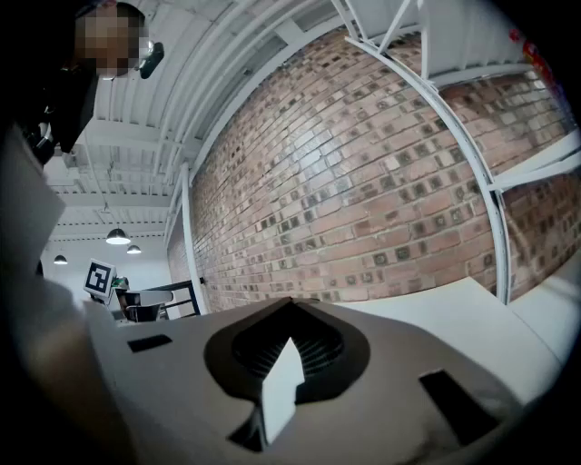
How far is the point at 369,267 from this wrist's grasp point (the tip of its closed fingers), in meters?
0.462

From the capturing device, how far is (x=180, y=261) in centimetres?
239.5

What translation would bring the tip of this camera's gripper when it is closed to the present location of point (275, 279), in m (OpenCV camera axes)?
(-0.079, 0.227, 0.632)

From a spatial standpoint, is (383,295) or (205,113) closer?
(383,295)

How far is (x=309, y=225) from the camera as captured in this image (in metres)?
0.602

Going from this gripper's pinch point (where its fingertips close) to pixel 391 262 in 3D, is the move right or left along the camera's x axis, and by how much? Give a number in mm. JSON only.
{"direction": "right", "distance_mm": 356}

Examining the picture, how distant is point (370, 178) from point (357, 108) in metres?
0.326

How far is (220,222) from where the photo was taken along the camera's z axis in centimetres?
113.1

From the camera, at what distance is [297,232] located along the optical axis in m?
0.640

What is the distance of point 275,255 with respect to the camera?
2.397ft

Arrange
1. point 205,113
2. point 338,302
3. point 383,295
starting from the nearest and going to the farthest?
point 383,295 → point 338,302 → point 205,113

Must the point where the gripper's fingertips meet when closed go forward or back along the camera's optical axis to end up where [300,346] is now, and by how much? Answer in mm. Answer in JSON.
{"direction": "back", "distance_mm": 21}

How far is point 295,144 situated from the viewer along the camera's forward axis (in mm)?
629

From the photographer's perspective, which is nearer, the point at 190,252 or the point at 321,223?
the point at 321,223

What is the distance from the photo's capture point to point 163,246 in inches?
139.51

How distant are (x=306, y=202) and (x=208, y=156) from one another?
4.803ft

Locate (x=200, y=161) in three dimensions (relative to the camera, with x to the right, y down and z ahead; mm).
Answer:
(-1169, -880, 1471)

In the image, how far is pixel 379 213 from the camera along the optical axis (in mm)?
429

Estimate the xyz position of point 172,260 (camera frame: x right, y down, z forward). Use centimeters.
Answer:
(-330.6, 86.6, 309.5)

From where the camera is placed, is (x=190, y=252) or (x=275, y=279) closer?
(x=275, y=279)

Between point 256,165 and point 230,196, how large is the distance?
36.2cm

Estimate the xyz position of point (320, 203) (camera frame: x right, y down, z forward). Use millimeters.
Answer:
(123, -108, 565)

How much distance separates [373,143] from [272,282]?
2.699 ft

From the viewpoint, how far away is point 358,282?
0.476 metres

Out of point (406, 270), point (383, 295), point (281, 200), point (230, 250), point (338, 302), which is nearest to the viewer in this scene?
point (406, 270)

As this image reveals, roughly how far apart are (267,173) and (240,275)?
2.448 feet

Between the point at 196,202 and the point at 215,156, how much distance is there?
2.334 feet
